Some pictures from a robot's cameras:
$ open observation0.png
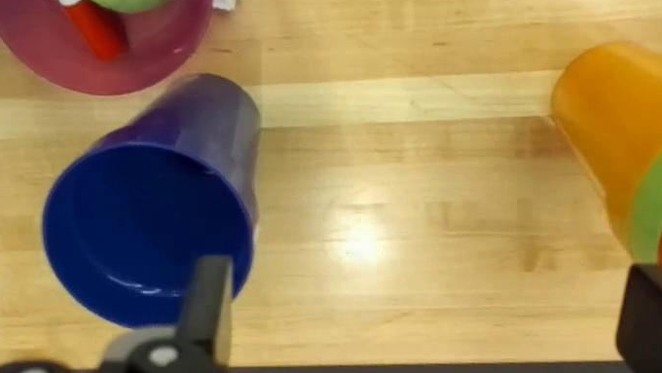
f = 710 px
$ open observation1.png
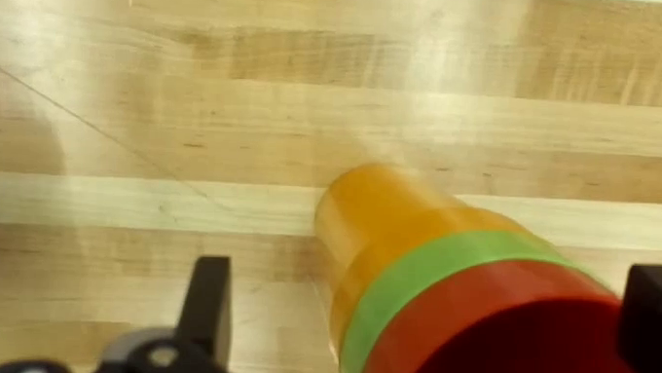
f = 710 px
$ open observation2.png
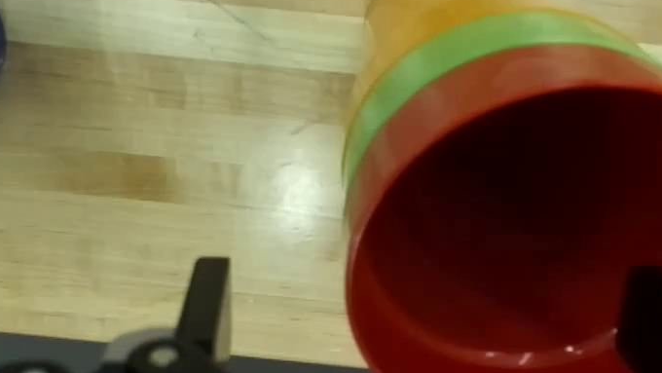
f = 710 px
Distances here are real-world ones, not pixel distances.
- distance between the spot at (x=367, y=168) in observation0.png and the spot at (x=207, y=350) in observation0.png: 32cm
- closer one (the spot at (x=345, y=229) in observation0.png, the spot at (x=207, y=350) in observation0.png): The spot at (x=207, y=350) in observation0.png
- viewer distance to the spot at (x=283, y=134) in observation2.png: 35cm
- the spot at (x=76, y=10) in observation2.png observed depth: 32cm
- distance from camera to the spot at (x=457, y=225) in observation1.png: 22cm
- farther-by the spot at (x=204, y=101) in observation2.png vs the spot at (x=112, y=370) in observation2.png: 22cm
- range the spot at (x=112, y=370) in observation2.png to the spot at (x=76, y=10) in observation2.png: 25cm
